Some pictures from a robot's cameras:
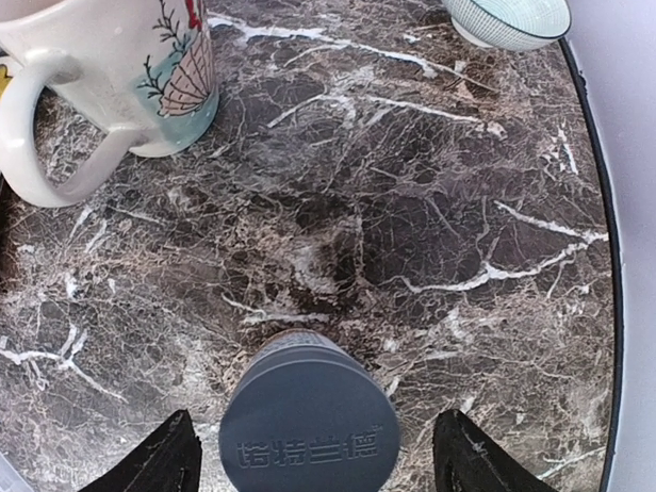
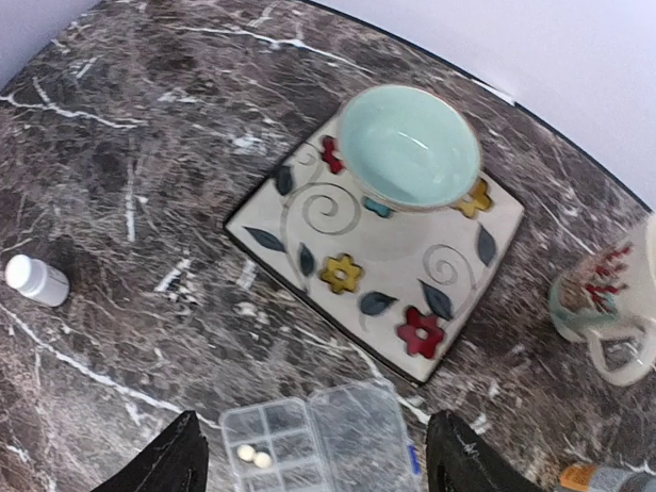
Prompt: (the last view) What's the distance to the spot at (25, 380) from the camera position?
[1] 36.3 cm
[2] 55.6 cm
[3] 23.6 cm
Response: [3] 23.6 cm

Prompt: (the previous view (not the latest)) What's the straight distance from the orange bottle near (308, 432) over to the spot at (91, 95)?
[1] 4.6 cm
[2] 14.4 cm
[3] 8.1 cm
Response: [2] 14.4 cm

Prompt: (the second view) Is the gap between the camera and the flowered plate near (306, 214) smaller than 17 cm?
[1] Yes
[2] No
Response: [2] No

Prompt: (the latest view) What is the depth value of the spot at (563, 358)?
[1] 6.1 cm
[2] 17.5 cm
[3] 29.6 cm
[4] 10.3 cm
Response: [3] 29.6 cm

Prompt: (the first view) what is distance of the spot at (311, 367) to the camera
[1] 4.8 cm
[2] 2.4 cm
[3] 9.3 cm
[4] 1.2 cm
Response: [3] 9.3 cm

